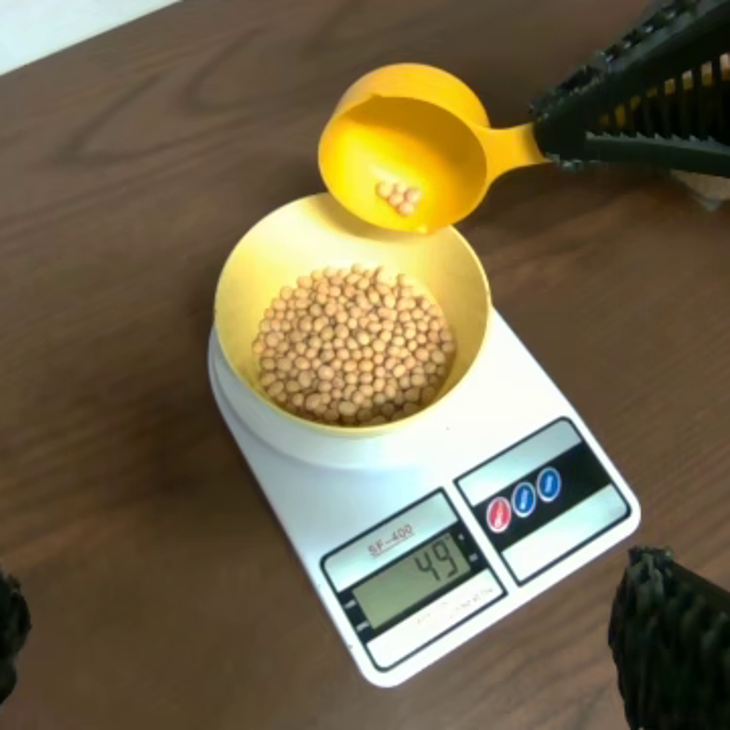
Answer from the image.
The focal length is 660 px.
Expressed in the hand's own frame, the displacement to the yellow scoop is 1.2 inches to the right, 1.4 inches up and 7.5 inches forward.
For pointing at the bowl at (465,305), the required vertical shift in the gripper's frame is down.
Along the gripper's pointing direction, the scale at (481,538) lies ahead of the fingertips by 6.6 inches.
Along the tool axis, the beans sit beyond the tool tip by 8.4 inches.
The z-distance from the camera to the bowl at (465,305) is 11.9 inches.
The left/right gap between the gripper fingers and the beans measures 0.6 inches to the right.
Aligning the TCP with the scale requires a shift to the right.
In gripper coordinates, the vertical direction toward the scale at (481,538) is down.
